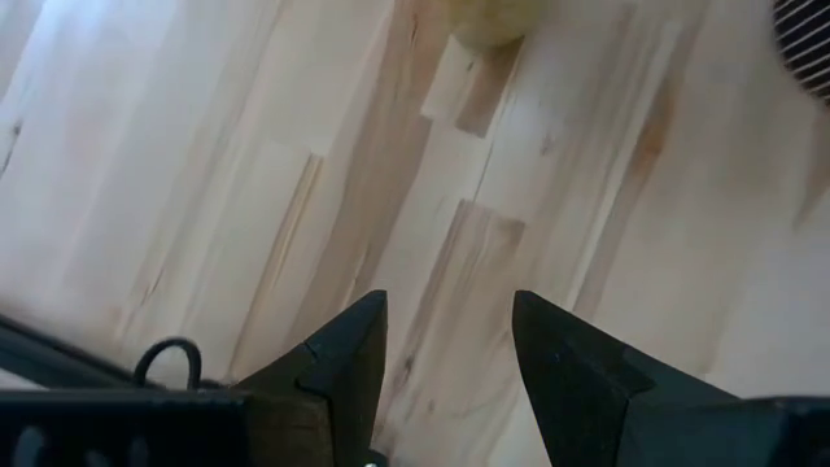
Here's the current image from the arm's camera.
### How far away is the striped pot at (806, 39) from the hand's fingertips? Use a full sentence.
Right now, the striped pot at (806, 39) is 28.1 cm from the gripper tips.

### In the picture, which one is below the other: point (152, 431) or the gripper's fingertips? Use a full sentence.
In the picture, point (152, 431) is below the gripper's fingertips.

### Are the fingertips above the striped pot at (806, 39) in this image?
No.

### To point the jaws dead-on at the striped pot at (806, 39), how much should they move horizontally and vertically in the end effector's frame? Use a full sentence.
The gripper should go 21.1 cm to the right and 8.0 cm up.

